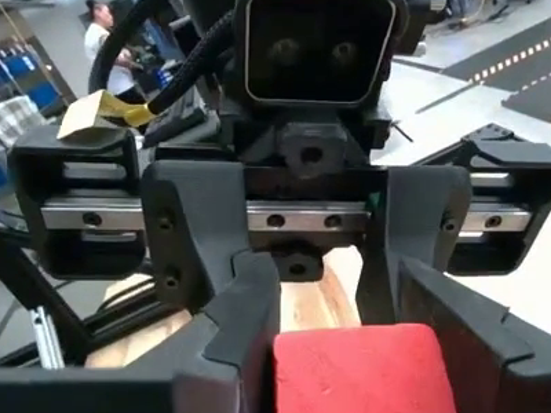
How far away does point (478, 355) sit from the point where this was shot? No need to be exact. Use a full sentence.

Point (478, 355) is at a depth of 66 mm.

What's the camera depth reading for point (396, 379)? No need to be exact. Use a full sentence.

The camera is separated from point (396, 379) by 76 mm.

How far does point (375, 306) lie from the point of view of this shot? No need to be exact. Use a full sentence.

Point (375, 306) is at a depth of 139 mm.

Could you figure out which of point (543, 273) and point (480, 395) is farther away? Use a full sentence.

Ranking point (543, 273) and point (480, 395) by depth, the farther comes out as point (543, 273).

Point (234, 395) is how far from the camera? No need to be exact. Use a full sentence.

The depth at point (234, 395) is 61 mm.

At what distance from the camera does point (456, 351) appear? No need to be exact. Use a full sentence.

Relative to the camera, point (456, 351) sits at a depth of 73 mm.

